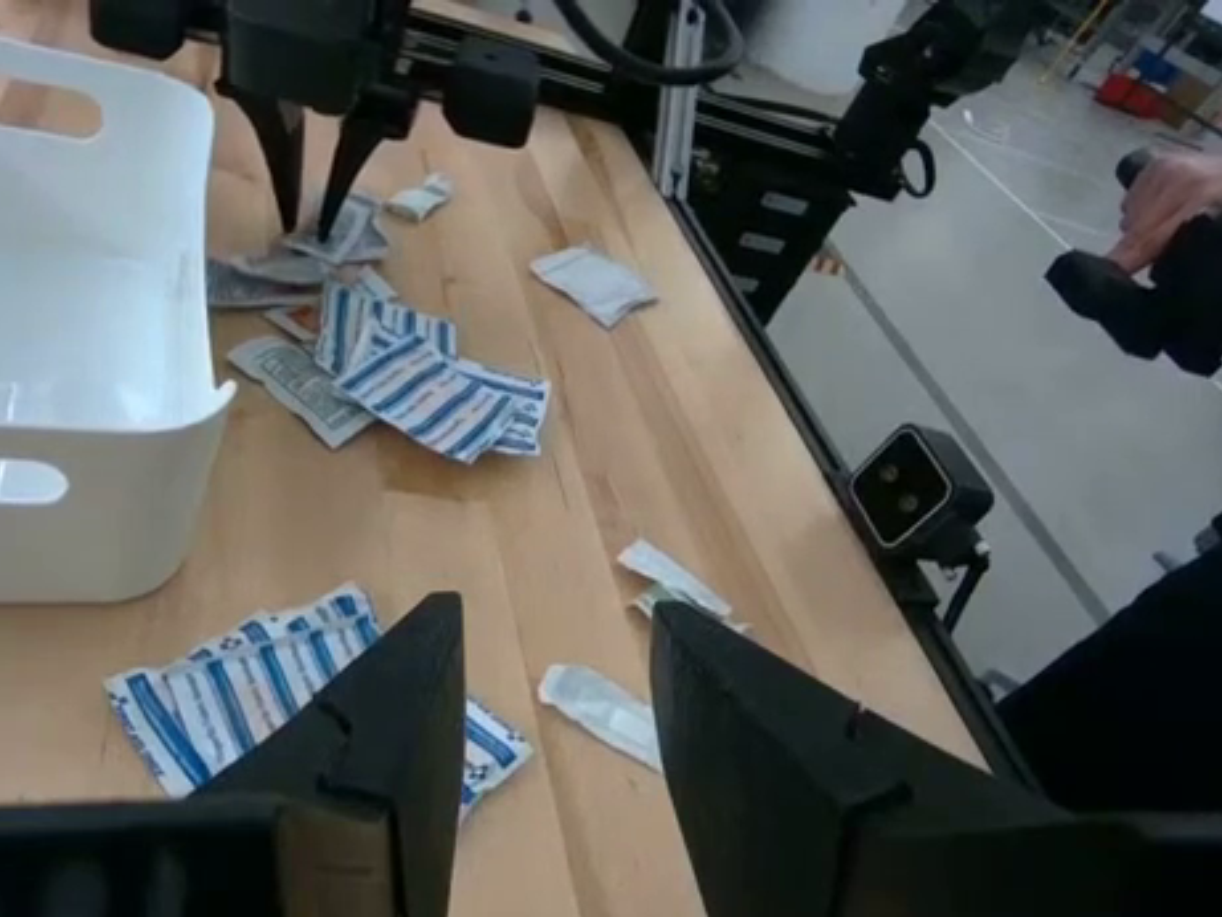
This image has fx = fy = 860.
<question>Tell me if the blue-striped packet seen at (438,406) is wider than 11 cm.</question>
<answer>No.</answer>
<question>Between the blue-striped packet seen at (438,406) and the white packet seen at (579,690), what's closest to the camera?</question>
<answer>The white packet.</answer>
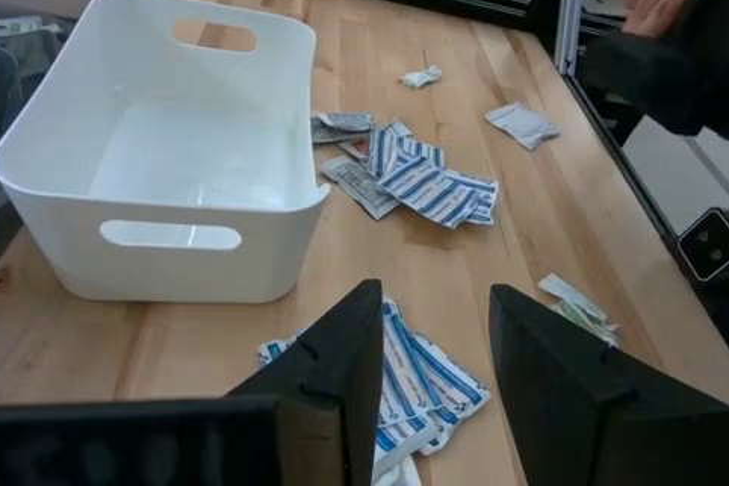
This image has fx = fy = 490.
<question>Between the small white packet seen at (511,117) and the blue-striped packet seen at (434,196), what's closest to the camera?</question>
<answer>The blue-striped packet.</answer>
